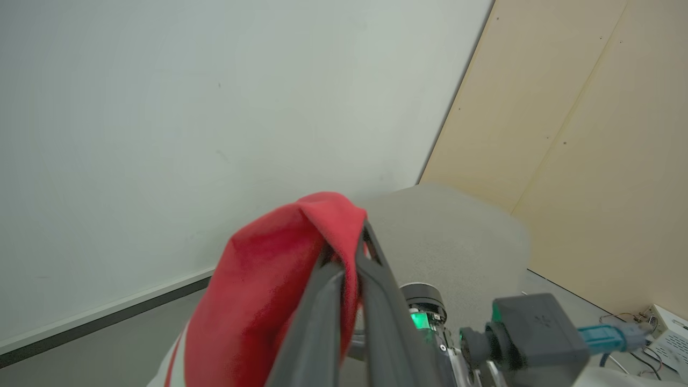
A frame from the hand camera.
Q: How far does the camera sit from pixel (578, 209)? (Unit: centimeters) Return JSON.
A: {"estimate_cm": 123.9}
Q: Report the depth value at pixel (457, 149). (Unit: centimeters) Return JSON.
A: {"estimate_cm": 149.4}
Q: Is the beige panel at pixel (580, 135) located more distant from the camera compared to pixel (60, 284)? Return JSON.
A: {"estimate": true}
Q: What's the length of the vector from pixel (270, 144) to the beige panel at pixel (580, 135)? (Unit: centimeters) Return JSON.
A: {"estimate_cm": 128.3}
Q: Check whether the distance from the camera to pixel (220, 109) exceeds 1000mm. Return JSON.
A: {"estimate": false}
